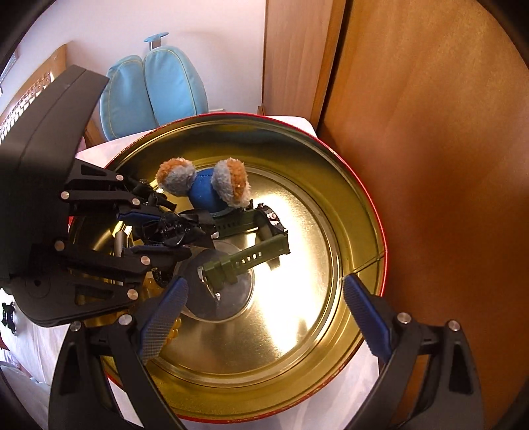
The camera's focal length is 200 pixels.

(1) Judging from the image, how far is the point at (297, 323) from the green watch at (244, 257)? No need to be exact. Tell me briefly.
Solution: 8 centimetres
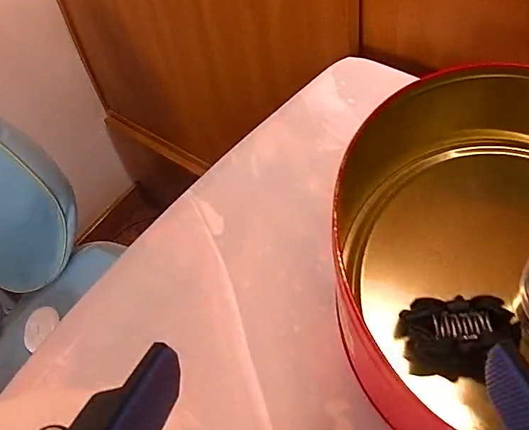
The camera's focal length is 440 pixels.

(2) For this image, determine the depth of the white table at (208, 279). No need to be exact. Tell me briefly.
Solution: I'd say 29 centimetres.
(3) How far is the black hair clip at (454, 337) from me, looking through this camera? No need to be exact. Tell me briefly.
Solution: Depth: 21 centimetres.
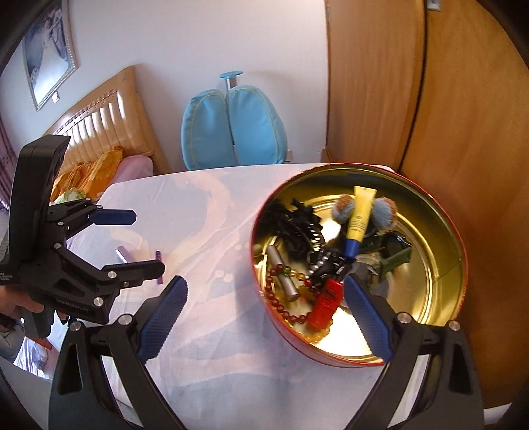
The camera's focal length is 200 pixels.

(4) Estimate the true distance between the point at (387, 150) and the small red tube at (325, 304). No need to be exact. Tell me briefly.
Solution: Best guess: 42 centimetres.
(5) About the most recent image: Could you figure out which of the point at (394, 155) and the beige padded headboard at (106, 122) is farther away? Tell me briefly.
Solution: My answer is the beige padded headboard at (106, 122).
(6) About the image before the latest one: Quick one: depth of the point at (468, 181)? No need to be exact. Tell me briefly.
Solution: Around 30 centimetres.
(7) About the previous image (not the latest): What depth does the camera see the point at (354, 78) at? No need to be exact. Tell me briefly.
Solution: Looks like 40 centimetres.
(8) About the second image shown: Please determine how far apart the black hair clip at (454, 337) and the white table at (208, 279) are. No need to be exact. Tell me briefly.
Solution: About 16 centimetres.
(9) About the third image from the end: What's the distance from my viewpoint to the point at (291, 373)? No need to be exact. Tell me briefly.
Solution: About 14 centimetres from the camera.
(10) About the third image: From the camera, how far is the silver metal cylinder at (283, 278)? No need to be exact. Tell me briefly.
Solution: 23 centimetres, roughly.
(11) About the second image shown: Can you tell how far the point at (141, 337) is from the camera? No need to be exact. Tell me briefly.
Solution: The depth is 27 centimetres.
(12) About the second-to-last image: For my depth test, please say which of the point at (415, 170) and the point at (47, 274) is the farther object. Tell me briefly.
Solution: That would be the point at (47, 274).
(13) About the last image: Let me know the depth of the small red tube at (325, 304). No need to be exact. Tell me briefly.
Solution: 19 centimetres.
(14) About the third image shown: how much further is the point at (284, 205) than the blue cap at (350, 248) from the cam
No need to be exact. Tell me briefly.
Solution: About 7 centimetres further away.
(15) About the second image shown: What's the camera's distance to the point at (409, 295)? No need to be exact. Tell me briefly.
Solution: 26 centimetres from the camera.
